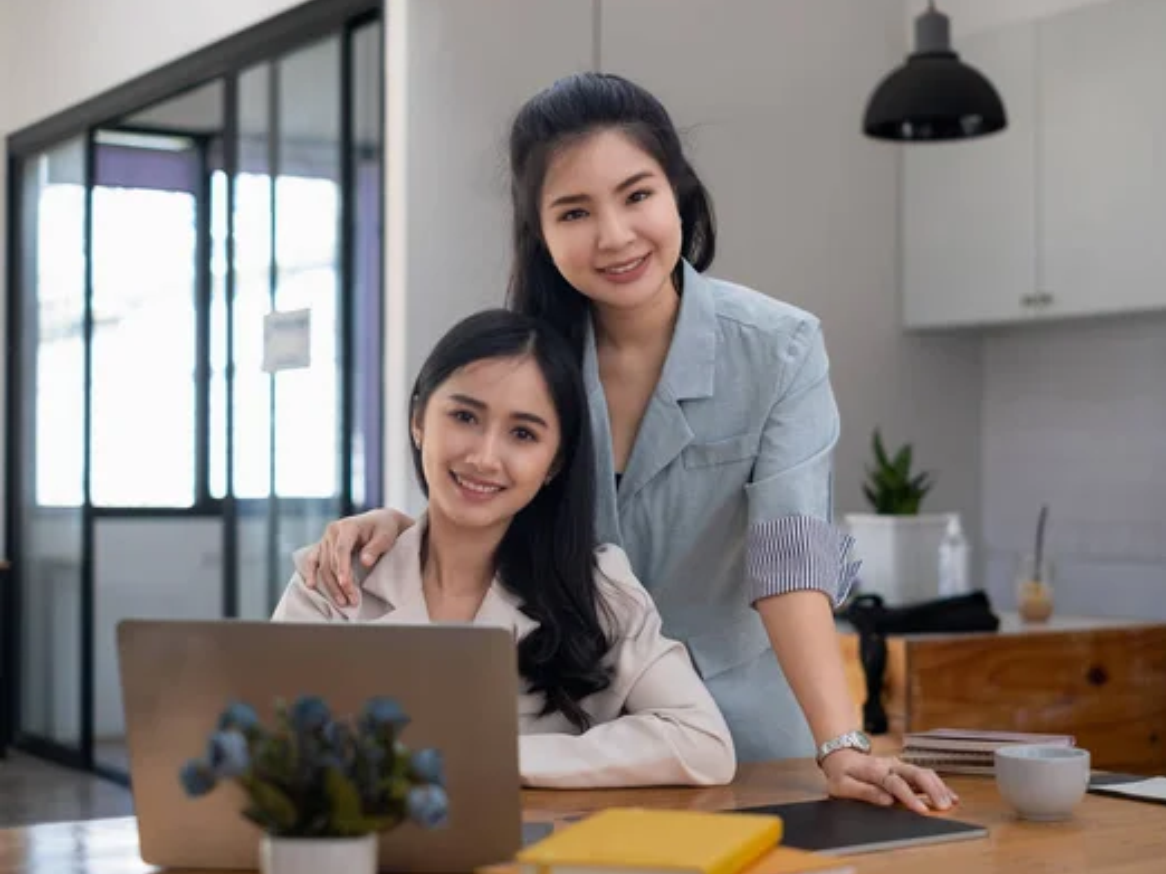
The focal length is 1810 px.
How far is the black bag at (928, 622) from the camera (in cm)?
378.3
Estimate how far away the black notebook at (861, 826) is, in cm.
152.5
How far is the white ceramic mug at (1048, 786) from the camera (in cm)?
159.4
